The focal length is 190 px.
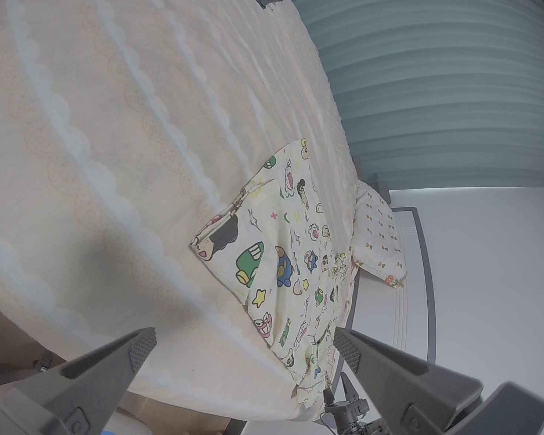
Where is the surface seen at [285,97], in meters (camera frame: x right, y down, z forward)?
(0.034, -0.250, 0.368)

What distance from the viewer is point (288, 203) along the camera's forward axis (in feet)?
1.055

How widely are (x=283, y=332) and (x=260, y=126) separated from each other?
31.1 cm

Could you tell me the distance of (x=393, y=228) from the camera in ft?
3.850

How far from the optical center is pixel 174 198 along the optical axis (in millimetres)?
143

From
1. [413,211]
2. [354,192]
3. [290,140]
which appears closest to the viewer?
[290,140]

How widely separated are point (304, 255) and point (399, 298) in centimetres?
89.1

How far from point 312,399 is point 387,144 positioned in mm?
1746

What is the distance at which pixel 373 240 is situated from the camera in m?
0.967

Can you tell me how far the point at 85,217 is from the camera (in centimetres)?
8.3

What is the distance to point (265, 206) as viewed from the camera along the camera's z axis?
0.229 metres

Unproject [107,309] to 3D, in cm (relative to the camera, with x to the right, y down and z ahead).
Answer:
(-10.6, 5.9, 8.6)

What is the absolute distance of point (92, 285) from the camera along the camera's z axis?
0.081 metres

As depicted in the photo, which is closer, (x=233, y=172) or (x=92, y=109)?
(x=92, y=109)

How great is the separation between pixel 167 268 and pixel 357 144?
1.763m

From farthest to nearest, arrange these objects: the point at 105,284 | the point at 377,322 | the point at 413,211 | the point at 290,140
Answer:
1. the point at 413,211
2. the point at 377,322
3. the point at 290,140
4. the point at 105,284

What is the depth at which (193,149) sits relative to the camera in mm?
164

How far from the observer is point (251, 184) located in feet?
0.766

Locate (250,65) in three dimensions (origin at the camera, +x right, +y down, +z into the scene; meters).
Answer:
(-0.026, -0.249, 0.268)

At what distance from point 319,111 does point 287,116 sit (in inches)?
12.29

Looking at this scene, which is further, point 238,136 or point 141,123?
point 238,136

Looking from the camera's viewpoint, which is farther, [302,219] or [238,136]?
[302,219]

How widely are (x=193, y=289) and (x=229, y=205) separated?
9.3 centimetres
